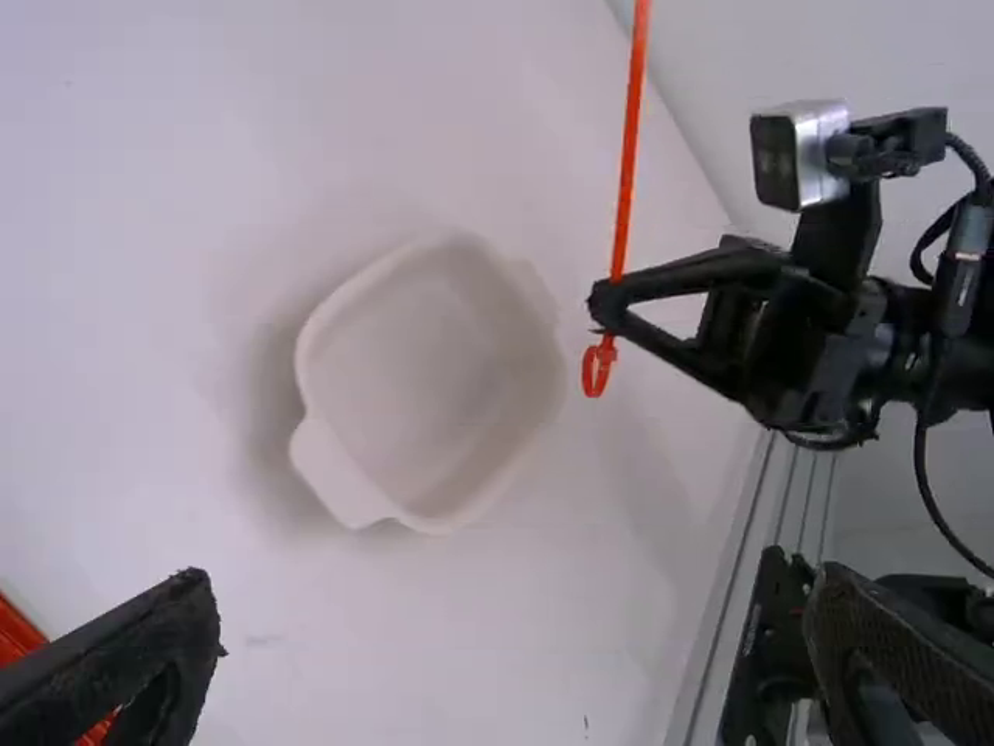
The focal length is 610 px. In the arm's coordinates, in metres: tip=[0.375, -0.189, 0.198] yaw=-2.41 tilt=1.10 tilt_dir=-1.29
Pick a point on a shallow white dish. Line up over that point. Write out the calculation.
Shallow white dish: at (429, 361)
Going straight down, the gripper lands at: (156, 655)
Offset right in the picture ≈ 0.122 m
Offset up in the picture ≈ 0.182 m
Picture right, in the arm's axes = (cos(yaw), sin(yaw)) = (cos(-2.41), sin(-2.41)) = (-0.744, -0.668)
Picture up, in the arm's axes = (-sin(yaw), cos(yaw)) = (0.668, -0.744)
Move = offset right × picture right + offset up × picture up = 0.122 × (-0.744, -0.668) + 0.182 × (0.668, -0.744) = (0.031, -0.217) m
Target = tip + move = (0.375, -0.189) + (0.031, -0.217) = (0.406, -0.406) m
Distance to move = √(0.031² + (-0.217)²) = 0.219 m
Already lined up (within 0.02 m)? 0.219 ≥ 0.02, so no
